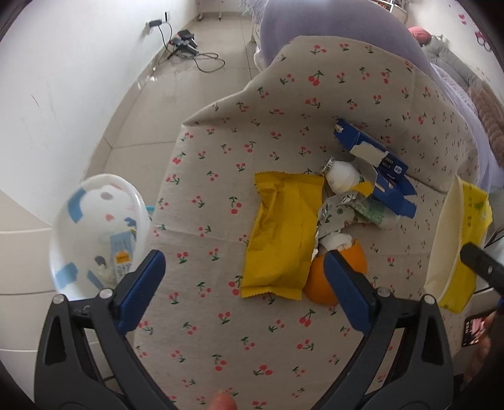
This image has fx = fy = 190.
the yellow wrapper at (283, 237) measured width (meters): 0.060
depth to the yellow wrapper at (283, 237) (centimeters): 16.6
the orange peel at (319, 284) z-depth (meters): 0.145
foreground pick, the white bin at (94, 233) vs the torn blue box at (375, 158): torn blue box
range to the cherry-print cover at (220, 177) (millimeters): 209
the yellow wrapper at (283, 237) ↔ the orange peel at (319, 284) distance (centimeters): 5.3
